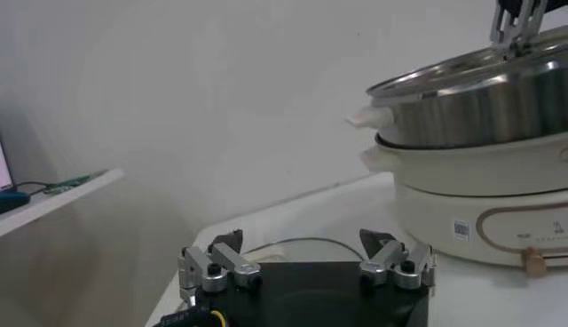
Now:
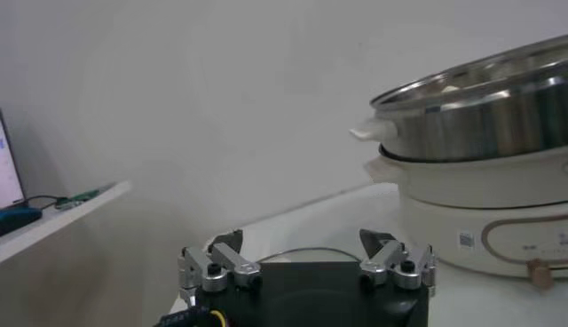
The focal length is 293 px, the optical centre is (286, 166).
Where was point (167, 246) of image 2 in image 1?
[160, 236]
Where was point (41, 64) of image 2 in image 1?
[31, 47]
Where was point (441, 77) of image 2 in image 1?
[439, 68]
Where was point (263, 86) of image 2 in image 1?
[259, 75]
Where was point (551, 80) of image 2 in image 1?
[550, 64]
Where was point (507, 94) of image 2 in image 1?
[505, 79]
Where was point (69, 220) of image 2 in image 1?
[58, 206]
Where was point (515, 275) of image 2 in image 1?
[508, 264]
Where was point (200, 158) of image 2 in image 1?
[194, 147]
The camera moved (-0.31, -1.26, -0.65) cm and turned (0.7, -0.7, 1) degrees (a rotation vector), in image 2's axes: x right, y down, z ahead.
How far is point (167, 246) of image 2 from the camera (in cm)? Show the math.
Same point in image 1: (160, 236)
Lens distortion: small
Corrected for the turn = (160, 236) rotated by (-0.7, 0.7, -1) degrees = (165, 242)
Parallax in y = 242 - 246 = -4 px, too small to triangulate
Depth ~ 76.4 cm
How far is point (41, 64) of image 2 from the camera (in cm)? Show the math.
Same point in image 1: (31, 47)
Lens distortion: small
Corrected for the turn = (31, 47) rotated by (-0.7, 0.7, -1) degrees = (36, 57)
Parallax in y = 57 - 64 = -7 px, too small to triangulate
Depth ~ 66.2 cm
